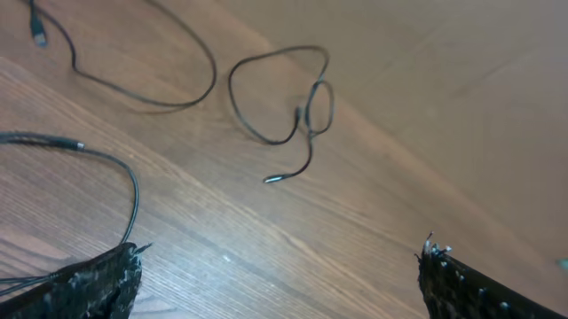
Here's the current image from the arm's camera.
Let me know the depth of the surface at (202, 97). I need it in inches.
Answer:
It's 19.5 in away.
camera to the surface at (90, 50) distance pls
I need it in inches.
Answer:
It's about 17.1 in away.
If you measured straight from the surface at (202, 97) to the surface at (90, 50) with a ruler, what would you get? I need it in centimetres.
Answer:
roughly 17.6 cm
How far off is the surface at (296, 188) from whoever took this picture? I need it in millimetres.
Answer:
Close to 514 mm.
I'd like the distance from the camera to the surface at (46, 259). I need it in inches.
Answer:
About 12.3 in from the camera.
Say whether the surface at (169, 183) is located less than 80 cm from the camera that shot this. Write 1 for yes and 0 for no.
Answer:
1
